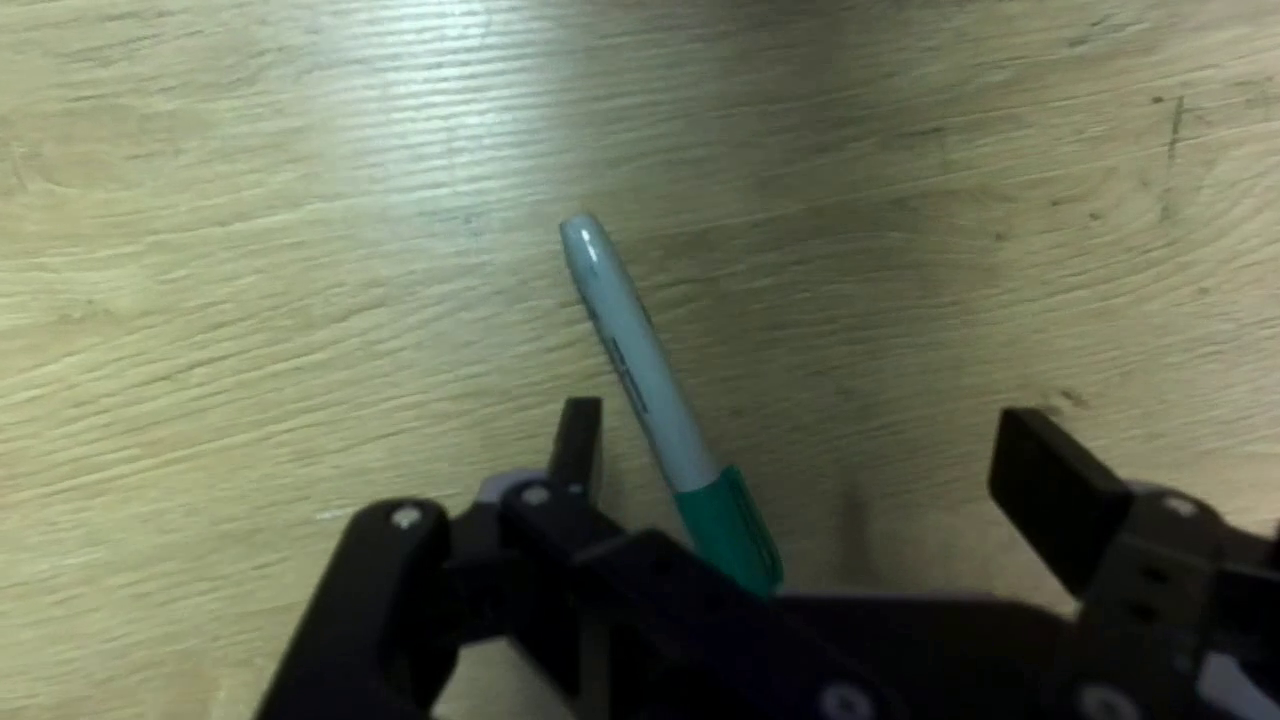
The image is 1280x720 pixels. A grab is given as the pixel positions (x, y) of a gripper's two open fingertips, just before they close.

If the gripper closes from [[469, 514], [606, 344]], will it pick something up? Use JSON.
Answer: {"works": false, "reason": "finger_hits_object"}

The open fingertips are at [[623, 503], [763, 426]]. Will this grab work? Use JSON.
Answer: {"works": true}

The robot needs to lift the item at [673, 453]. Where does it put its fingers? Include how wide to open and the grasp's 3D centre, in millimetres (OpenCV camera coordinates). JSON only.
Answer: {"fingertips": [[604, 434], [712, 381]], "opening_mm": 39, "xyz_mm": [5, 14, 237]}

